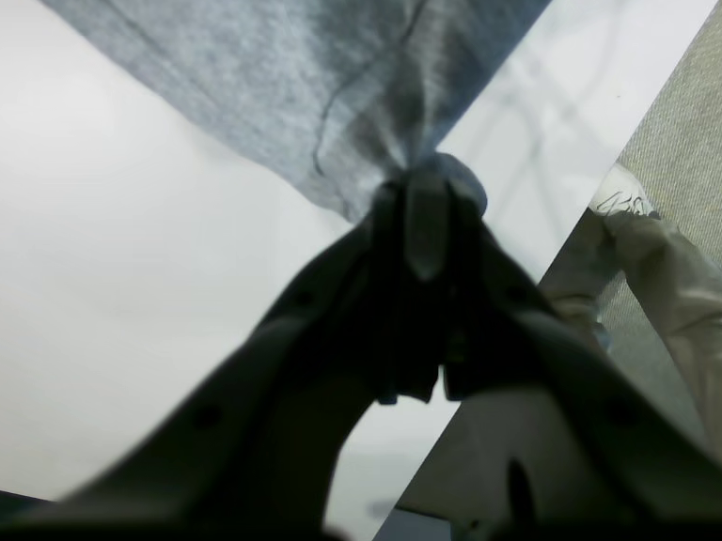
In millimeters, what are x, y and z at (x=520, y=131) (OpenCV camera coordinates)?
(87, -76, 270)

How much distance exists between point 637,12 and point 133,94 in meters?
0.27

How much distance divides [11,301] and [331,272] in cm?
39.6

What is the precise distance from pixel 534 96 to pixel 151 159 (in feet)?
0.74

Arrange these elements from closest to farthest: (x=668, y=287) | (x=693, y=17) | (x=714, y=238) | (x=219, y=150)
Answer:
(x=693, y=17) < (x=219, y=150) < (x=668, y=287) < (x=714, y=238)

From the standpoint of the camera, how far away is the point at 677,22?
0.23 metres

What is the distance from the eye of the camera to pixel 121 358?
43.8cm

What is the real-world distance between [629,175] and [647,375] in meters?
0.66

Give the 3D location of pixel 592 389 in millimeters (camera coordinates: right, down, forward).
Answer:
(31, 16, 66)

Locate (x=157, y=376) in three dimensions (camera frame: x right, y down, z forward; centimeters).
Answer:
(-16.9, 8.9, 45.2)

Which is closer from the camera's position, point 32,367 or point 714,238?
point 32,367

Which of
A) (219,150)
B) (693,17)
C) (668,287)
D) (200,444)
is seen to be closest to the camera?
(200,444)

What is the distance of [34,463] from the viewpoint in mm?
521

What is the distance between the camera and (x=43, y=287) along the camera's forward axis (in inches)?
15.51

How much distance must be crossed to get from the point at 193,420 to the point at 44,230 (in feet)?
1.15

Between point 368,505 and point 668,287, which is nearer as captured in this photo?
point 368,505

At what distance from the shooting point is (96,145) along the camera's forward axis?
31.8cm

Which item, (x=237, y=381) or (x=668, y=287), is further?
(x=668, y=287)

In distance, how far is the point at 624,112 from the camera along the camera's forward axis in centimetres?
25.6

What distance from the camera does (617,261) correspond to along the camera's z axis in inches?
44.92

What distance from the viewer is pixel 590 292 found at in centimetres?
120.9

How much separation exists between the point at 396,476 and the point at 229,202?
0.30 meters

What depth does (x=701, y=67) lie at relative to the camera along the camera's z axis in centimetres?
95.2
